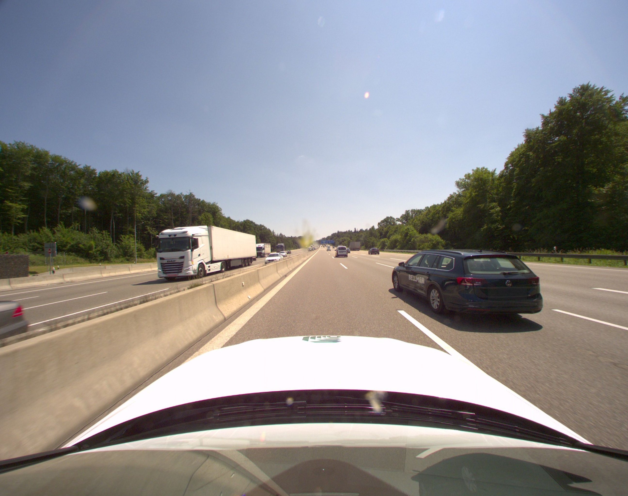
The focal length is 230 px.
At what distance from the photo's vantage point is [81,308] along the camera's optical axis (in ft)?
16.9

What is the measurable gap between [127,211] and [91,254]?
124 feet

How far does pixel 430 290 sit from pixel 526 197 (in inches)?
1678

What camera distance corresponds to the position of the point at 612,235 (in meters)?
24.4

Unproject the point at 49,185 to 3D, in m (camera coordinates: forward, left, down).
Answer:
(64.05, 73.19, -16.36)

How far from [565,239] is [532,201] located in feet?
22.6

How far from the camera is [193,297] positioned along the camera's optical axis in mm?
4245

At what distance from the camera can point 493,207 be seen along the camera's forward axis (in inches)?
1637

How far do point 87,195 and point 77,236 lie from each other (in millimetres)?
31830

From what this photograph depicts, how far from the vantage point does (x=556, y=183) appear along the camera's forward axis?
28.6 meters

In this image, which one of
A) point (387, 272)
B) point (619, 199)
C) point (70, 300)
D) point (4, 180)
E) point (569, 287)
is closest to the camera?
point (70, 300)

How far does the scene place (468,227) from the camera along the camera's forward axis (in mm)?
46955

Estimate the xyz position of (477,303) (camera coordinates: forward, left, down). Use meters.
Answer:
(3.88, -2.63, 0.92)

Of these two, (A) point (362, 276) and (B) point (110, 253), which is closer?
(A) point (362, 276)

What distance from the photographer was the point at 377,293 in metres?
7.77

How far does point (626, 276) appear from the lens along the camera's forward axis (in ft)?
34.3

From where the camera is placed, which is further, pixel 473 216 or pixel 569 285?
pixel 473 216

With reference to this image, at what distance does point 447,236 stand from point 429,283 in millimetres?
67846

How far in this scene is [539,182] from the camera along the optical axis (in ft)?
109

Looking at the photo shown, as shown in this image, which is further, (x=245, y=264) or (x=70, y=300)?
(x=245, y=264)

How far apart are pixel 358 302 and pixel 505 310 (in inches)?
138

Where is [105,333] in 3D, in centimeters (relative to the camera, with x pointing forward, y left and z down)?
(246, 223, 90)

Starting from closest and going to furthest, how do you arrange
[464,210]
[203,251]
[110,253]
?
[203,251], [464,210], [110,253]
